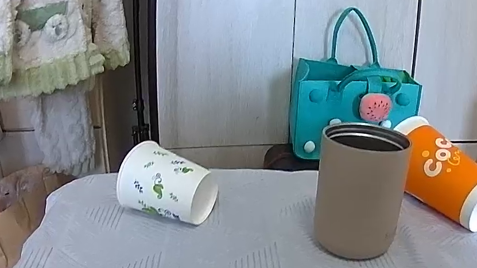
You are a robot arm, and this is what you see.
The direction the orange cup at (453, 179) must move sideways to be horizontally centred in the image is left.
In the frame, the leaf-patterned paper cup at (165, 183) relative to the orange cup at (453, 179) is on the left.
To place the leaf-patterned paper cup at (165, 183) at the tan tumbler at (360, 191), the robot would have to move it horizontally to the right in the image.
